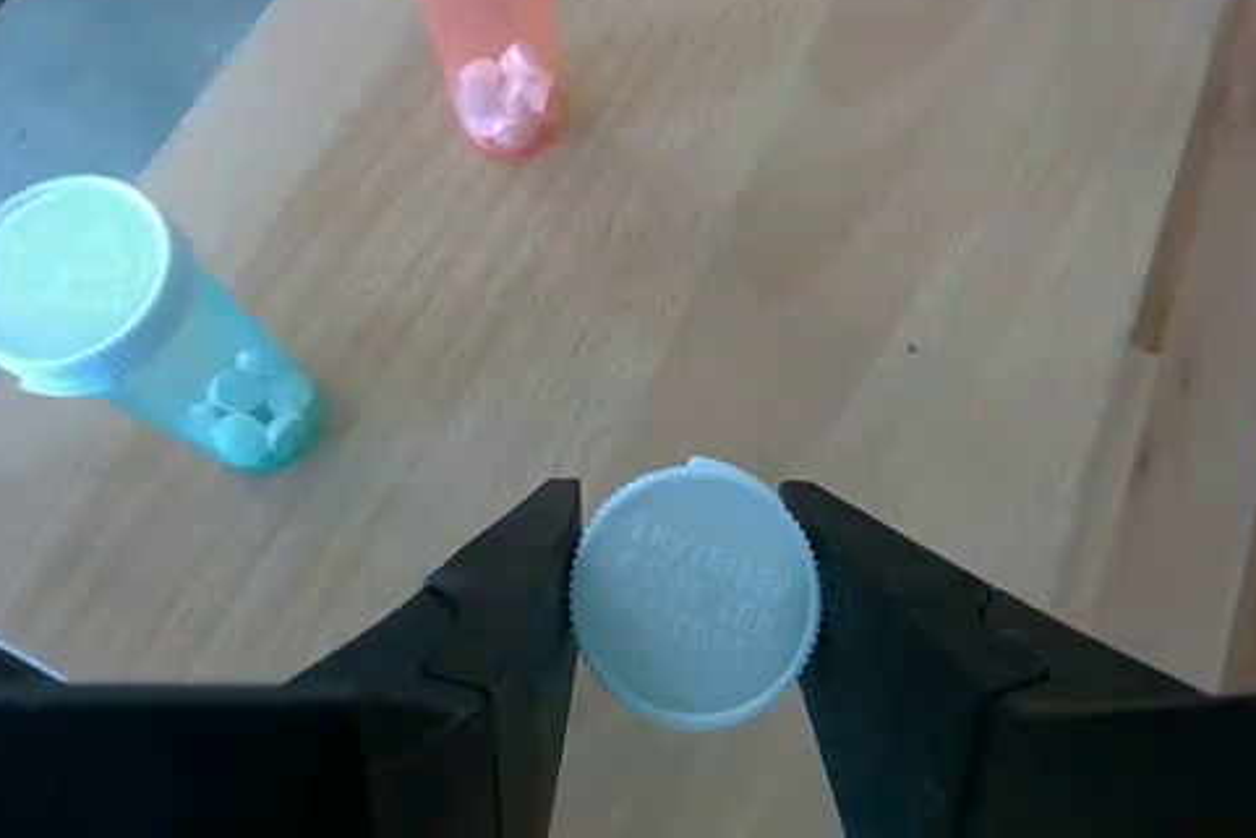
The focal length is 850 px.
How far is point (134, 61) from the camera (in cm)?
136.7
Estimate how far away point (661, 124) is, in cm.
17.7
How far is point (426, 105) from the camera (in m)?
0.179
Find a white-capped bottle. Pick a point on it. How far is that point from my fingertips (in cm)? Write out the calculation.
Where the fingertips would meet: at (695, 523), depth: about 11.0 cm
White-capped bottle: at (690, 591), depth: about 8.5 cm
Forward = object depth - fingertip depth = 8.5 - 11.0 = -2.5 cm
Right of the fingertips: about -0.3 cm
Down from the fingertips: about 0.3 cm
Distance = sqrt(forward^2 + right^2 + down^2) = sqrt((-2.5)^2 + (-0.3)^2 + 0.3^2) = 2.5 cm
